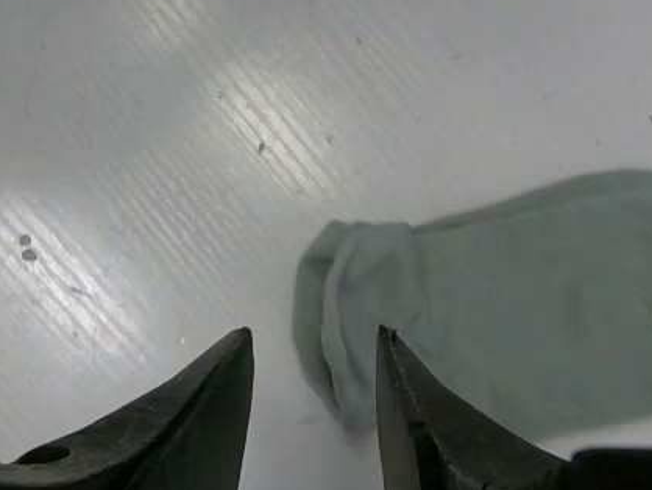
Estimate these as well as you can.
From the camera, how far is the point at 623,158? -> 222 millimetres.
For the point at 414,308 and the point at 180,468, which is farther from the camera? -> The point at 414,308.
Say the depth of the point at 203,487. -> 98 millimetres.
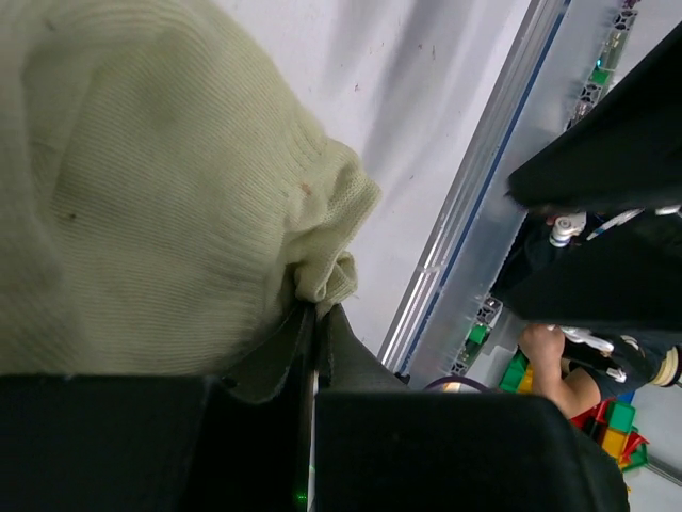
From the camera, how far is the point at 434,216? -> 270 millimetres.
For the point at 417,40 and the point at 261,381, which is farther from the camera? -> The point at 417,40.
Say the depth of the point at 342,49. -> 118 millimetres.
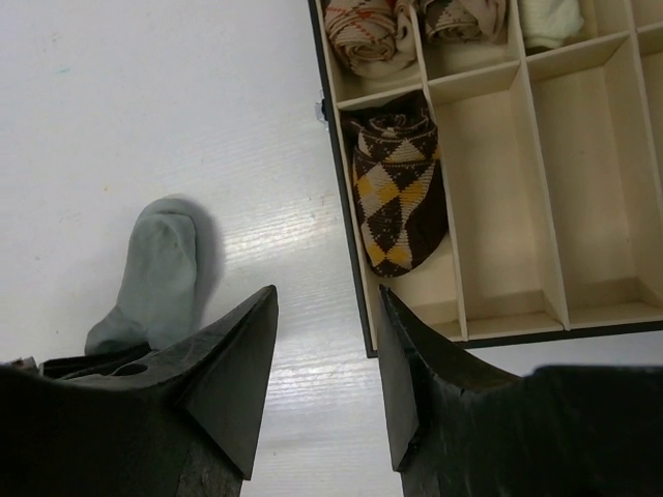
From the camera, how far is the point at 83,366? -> 319 millimetres.
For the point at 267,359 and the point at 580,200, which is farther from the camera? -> The point at 580,200.
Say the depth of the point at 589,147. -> 268 millimetres.
